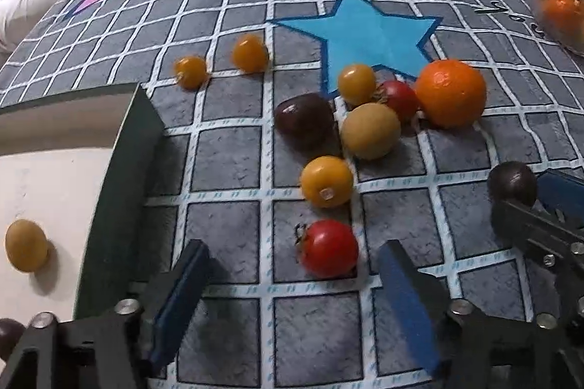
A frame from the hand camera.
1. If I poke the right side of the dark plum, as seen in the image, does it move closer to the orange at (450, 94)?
no
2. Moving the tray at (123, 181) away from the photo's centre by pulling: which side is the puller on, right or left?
left
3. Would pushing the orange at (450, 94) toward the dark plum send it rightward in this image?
no
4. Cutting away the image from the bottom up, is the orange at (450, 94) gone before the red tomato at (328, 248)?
no
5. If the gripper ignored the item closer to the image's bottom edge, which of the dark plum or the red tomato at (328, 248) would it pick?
the dark plum
